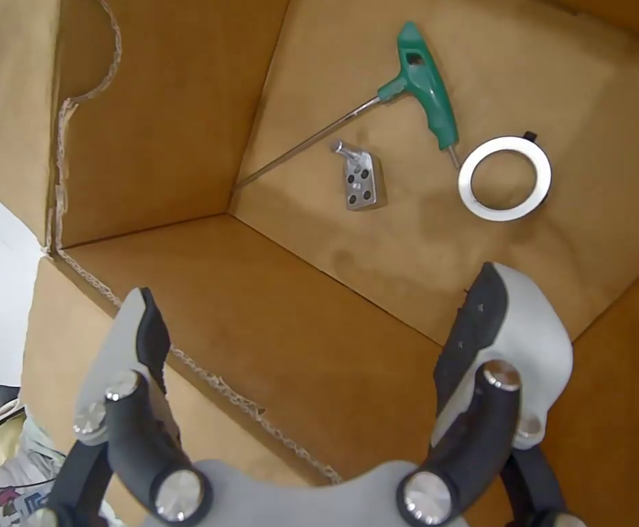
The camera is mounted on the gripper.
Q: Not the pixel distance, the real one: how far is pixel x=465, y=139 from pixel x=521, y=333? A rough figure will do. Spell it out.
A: Seven inches.
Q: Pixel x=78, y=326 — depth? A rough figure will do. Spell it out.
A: Seven inches.
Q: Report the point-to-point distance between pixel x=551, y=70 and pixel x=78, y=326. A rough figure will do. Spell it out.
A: Twelve inches.
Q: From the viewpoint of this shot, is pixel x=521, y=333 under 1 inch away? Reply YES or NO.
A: NO.
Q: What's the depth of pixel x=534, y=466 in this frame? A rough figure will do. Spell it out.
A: Three inches.
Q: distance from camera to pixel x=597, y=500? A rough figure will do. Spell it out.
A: Five inches.
